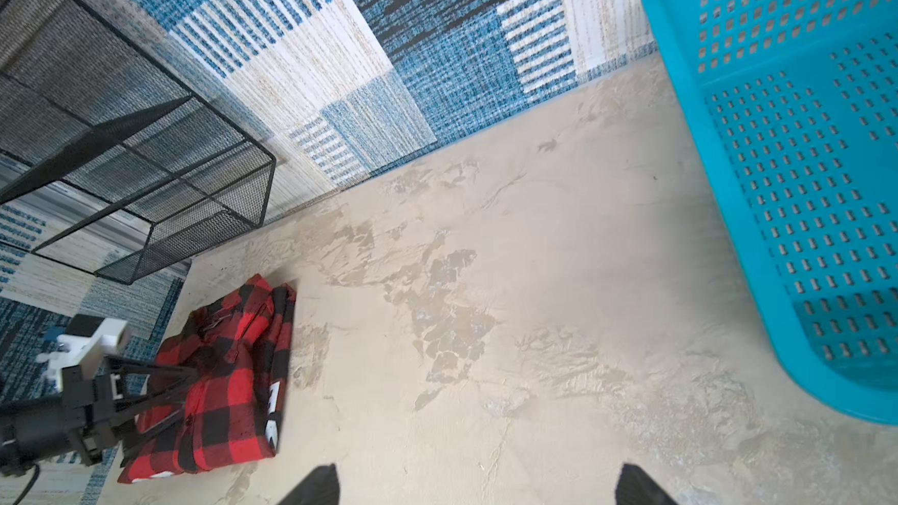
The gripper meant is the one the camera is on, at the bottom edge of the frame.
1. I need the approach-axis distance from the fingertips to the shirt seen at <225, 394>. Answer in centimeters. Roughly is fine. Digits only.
26
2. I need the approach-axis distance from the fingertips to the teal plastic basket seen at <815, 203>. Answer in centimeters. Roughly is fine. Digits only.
20
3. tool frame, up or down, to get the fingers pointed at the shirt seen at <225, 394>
down
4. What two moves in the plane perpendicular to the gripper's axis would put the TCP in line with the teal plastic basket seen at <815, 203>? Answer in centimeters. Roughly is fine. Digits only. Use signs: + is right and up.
(26, 3)
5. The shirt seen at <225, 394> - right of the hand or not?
No.
